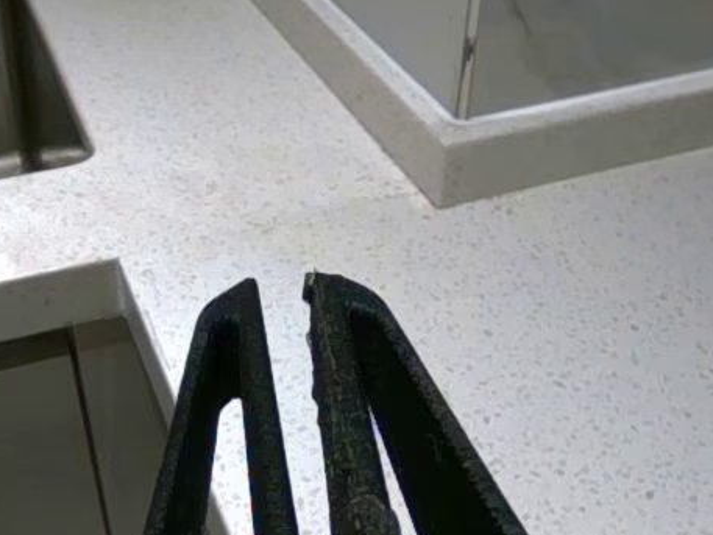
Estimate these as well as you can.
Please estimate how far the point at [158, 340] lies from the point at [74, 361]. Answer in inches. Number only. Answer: 4.7
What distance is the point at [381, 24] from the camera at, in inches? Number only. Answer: 24.6
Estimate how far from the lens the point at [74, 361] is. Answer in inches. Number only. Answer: 22.7
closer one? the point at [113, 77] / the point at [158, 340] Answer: point at [158, 340]
